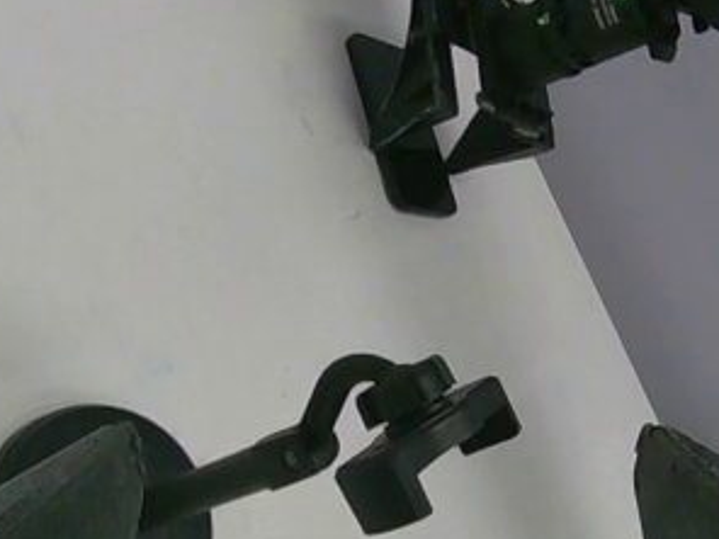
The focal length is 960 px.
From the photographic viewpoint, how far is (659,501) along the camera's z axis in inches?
5.15

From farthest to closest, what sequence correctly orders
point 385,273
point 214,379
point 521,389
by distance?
point 521,389 > point 385,273 > point 214,379

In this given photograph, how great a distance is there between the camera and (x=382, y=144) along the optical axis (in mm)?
686

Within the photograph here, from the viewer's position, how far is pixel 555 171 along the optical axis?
927mm

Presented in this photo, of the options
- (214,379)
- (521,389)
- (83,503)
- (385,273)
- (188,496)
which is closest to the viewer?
(83,503)

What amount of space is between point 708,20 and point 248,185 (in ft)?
0.945

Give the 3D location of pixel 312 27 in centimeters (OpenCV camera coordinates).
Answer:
(-3.3, -17.2, 70.0)

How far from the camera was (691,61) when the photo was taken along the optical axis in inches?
32.72

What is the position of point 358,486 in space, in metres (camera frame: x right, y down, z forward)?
(0.000, 0.064, 0.279)

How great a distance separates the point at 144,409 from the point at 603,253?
564 mm

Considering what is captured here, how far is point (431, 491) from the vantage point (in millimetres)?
602

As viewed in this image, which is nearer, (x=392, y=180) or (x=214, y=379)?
(x=214, y=379)

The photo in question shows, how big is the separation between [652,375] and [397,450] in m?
0.697

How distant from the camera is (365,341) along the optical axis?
613mm

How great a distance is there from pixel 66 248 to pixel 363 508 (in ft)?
0.852

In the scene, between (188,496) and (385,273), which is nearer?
(188,496)

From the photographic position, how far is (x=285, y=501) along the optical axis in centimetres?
51.5

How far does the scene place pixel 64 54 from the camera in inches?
20.62

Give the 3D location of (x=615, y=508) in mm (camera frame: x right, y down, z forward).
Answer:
(208, 194, 753)

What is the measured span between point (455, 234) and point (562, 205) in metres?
0.235

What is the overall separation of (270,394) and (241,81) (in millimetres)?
210

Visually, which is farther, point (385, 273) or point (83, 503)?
point (385, 273)

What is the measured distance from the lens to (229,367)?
524mm
